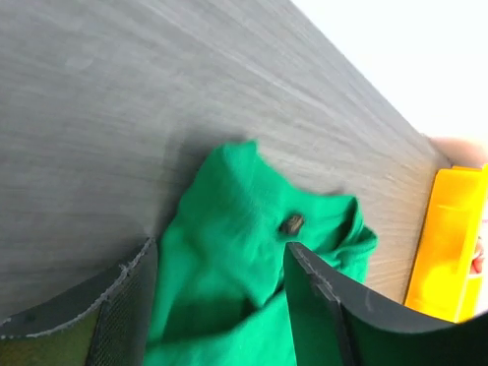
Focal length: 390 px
Euclidean distance to the yellow tray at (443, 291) from fingertips (cm) = 42.7
